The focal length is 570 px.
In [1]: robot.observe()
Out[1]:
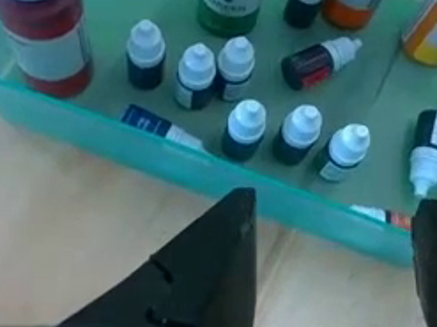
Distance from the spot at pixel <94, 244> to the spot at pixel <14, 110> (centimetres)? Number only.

7.0

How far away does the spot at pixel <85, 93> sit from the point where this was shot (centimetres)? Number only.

30.0

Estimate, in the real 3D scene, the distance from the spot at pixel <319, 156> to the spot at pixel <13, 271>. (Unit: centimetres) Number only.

15.2

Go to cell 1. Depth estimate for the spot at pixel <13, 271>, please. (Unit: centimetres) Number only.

27.0

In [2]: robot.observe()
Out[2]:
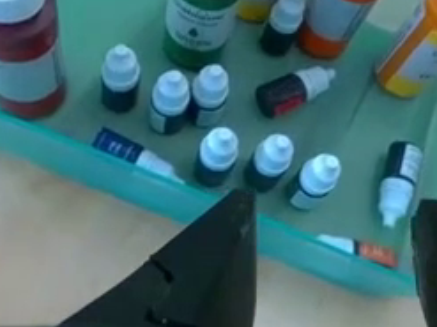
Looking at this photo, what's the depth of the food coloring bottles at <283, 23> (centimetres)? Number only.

30.8

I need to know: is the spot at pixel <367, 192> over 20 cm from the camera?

Yes.

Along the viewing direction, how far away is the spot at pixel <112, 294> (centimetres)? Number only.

6.9

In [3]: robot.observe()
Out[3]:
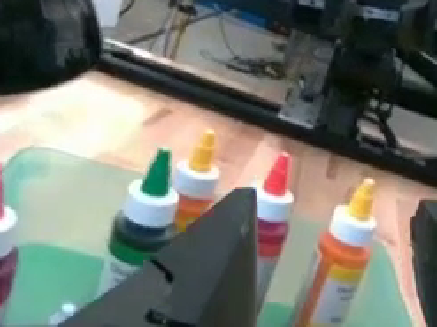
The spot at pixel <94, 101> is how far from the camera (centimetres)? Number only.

63.7

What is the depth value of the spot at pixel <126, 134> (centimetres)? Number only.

59.1

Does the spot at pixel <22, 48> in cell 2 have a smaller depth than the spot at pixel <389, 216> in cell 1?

Yes.

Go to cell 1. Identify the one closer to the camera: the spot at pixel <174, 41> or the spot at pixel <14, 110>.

spot at pixel <14, 110>

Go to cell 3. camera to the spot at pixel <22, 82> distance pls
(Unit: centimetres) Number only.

34.0

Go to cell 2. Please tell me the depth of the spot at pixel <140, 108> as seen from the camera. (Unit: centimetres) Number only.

30.8

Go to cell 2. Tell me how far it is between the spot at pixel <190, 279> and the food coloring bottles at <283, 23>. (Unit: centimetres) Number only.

25.7

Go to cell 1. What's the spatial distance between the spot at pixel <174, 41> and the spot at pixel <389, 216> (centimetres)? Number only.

14.8

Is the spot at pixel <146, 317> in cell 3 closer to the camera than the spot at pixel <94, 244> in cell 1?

Yes.

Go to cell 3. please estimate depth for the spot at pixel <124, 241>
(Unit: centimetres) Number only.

32.4

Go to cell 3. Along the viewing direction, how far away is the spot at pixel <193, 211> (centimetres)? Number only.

35.1

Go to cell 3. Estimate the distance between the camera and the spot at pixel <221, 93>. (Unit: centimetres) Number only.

77.5

